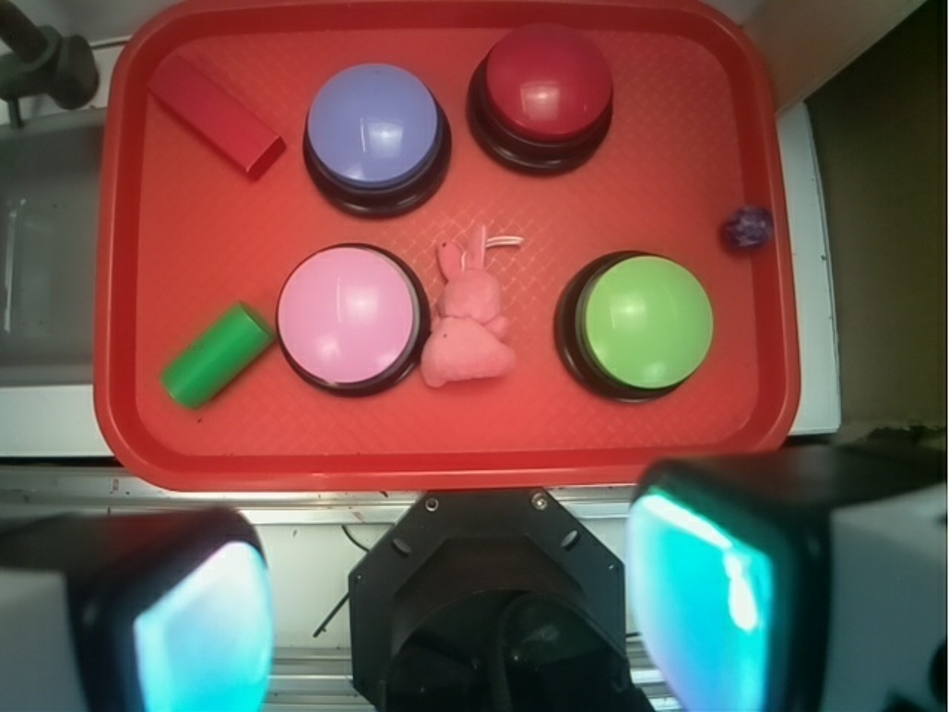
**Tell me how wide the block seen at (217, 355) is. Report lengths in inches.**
1.1in

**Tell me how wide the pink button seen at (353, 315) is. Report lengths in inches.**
2.9in

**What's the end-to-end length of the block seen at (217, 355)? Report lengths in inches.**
2.5in

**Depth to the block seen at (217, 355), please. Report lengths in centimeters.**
25.6cm

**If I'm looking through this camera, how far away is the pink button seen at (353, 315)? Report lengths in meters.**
0.248m

